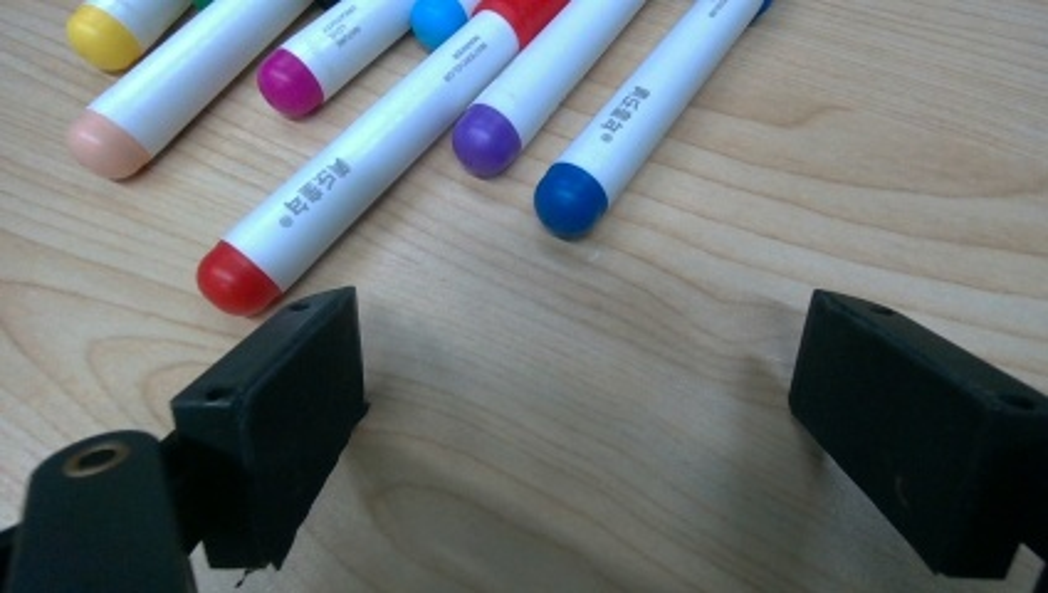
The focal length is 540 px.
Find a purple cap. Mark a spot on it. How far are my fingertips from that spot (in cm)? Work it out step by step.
Where the fingertips would meet: pixel (565, 327), depth ≈ 11.2 cm
Purple cap: pixel (485, 139), depth ≈ 11.5 cm
Forward = object depth − fingertip depth = 11.5 − 11.2 = 0.3 cm
Right of the fingertips ≈ -1.7 cm
Down from the fingertips ≈ -4.0 cm
Straight-line distance = √(forward² + right² + down²) = √(0.3² + (-1.7)² + (-4.0)²) = 4.4 cm
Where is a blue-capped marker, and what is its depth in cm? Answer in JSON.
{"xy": [587, 179], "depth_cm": 10.7}
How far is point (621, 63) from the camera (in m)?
0.143
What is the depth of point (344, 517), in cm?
9.2
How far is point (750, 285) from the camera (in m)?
0.112
